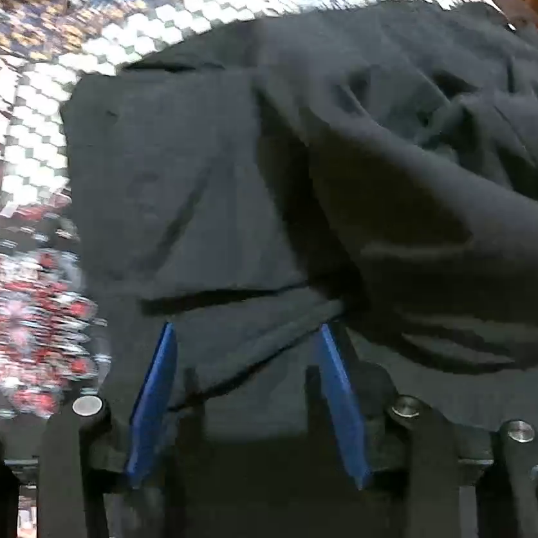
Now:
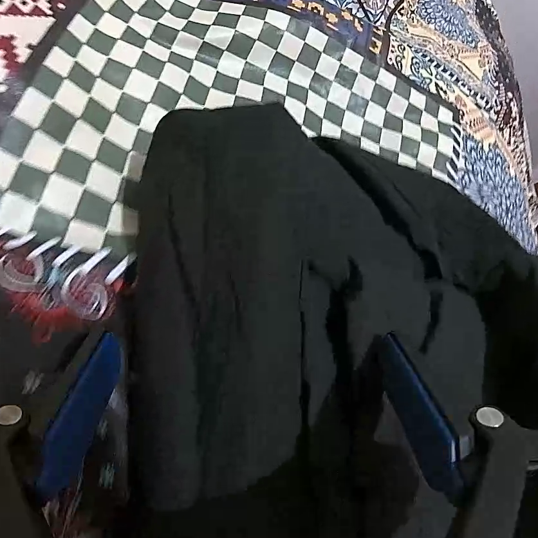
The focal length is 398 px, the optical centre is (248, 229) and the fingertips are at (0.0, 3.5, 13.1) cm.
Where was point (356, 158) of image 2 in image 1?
[154, 59]
